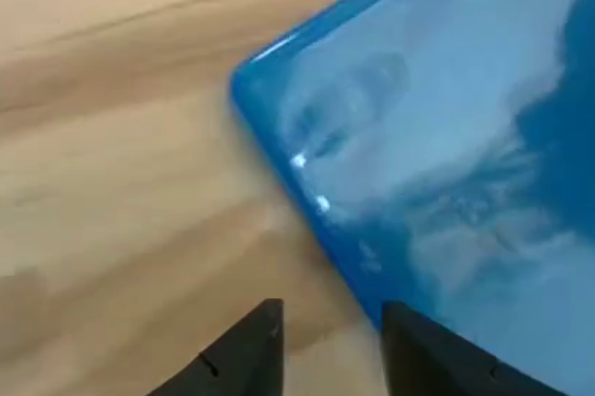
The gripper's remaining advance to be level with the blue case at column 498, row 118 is 2.9 cm.
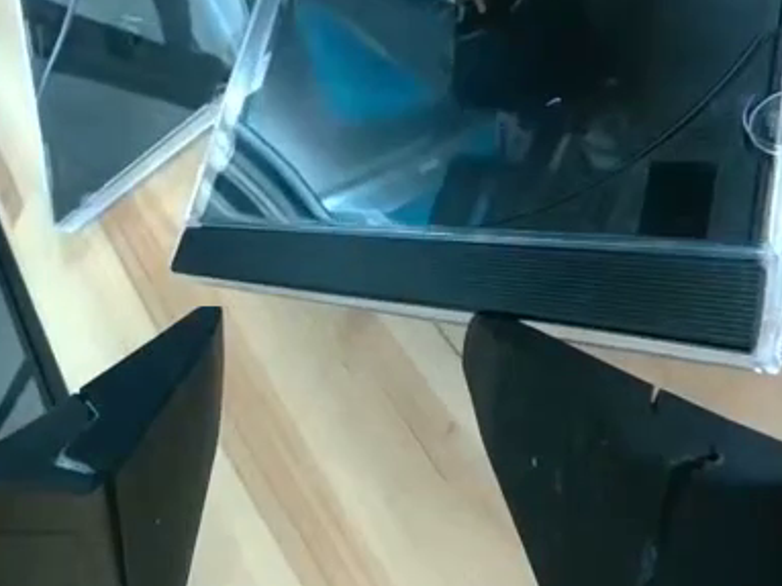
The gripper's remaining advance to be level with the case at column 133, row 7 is 19.0 cm.
